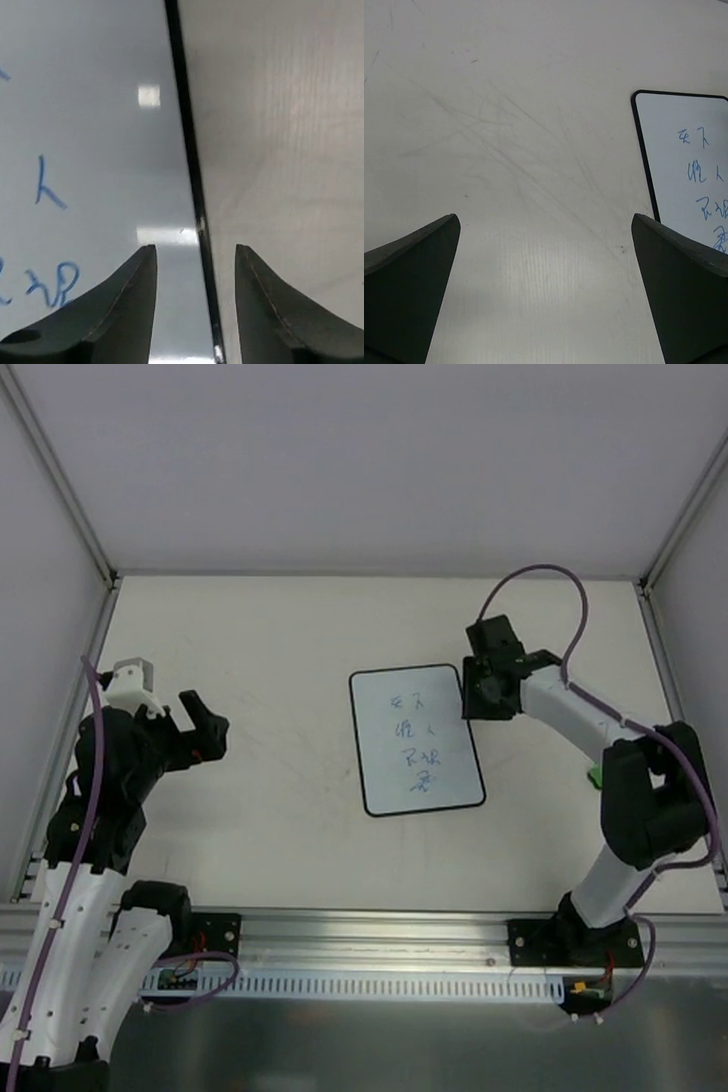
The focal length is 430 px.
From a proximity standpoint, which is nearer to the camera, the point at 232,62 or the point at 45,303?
the point at 232,62

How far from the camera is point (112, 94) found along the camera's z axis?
198mm

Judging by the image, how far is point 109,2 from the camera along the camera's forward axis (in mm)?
188

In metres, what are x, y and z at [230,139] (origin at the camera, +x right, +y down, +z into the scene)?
(0.023, -0.020, 0.199)

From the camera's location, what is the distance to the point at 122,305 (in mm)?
92

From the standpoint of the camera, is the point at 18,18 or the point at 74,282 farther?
the point at 74,282

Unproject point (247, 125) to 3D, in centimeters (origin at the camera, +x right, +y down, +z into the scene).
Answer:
(3.0, -2.6, 19.7)

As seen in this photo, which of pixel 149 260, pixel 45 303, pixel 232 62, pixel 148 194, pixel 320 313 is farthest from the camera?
pixel 45 303

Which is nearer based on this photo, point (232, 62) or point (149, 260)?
point (149, 260)

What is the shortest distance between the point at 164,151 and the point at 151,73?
3.6cm

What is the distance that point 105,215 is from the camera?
0.709 ft

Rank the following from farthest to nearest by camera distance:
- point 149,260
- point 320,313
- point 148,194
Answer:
point 148,194 → point 149,260 → point 320,313

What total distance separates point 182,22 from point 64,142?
0.078 meters

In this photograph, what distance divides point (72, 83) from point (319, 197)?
0.127m

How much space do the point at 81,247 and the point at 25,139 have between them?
6.1 centimetres

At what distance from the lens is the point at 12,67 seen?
199 mm

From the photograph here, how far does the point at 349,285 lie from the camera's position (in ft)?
0.709

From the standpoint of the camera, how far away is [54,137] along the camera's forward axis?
0.206m

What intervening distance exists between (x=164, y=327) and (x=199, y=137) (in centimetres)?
10.9

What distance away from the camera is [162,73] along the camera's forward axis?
194 mm

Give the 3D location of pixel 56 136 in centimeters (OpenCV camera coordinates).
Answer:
(-5.9, -2.2, 20.6)

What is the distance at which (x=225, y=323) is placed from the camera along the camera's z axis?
9.04 inches

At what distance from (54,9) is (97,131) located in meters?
0.055
